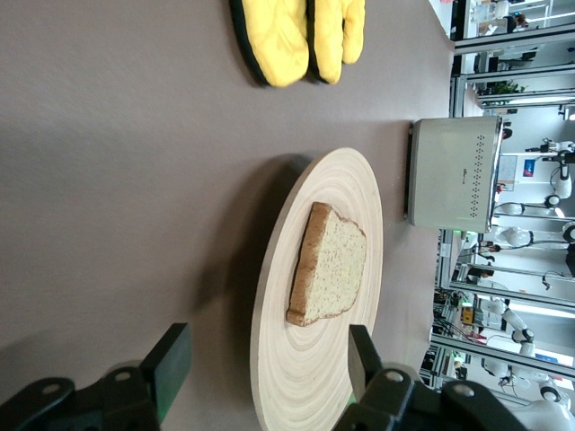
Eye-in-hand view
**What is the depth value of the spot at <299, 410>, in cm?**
Approximately 33.5 centimetres

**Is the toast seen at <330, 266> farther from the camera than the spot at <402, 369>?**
Yes

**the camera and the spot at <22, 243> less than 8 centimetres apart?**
No

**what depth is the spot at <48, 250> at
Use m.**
Approximately 0.157 metres

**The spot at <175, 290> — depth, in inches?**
Approximately 8.9 inches

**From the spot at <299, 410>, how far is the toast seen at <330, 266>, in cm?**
Approximately 14.3 centimetres

